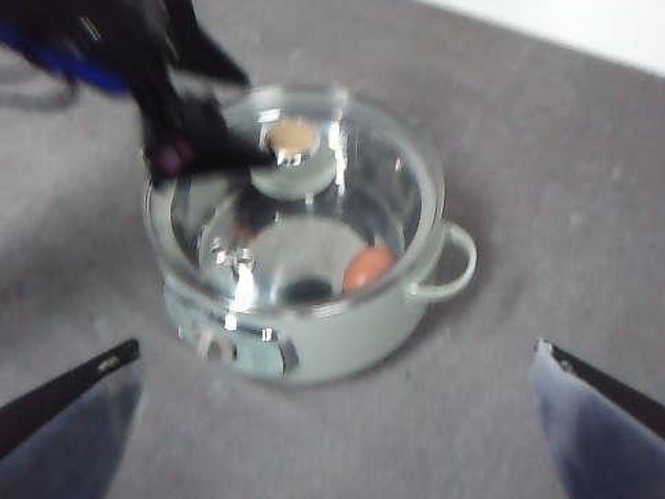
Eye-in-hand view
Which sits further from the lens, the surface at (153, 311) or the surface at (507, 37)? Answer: The surface at (507, 37)
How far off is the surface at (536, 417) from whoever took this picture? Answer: 52.6 centimeters
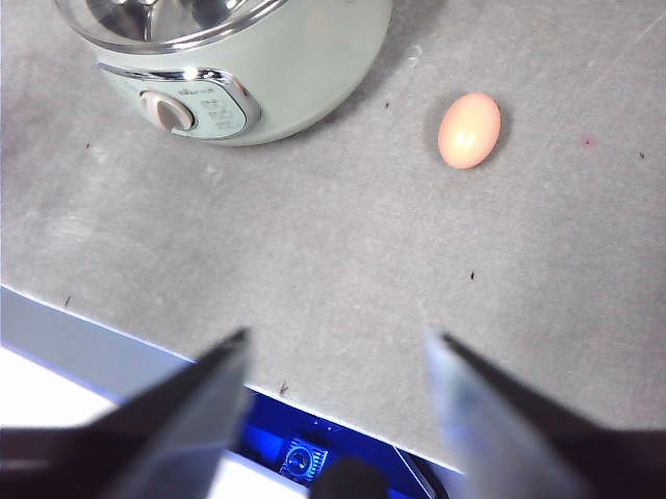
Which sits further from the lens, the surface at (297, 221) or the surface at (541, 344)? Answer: The surface at (297, 221)
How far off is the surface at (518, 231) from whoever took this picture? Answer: 34.4 centimeters
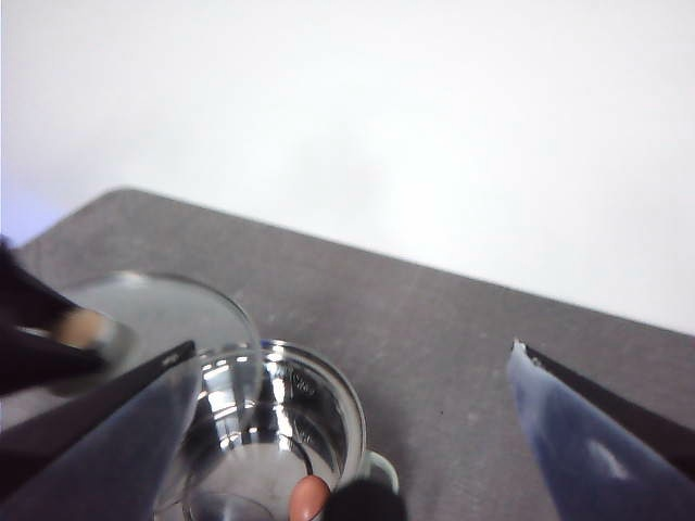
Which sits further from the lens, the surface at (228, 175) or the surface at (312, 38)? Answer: The surface at (228, 175)
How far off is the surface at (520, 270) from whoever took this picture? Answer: 81.9 centimeters
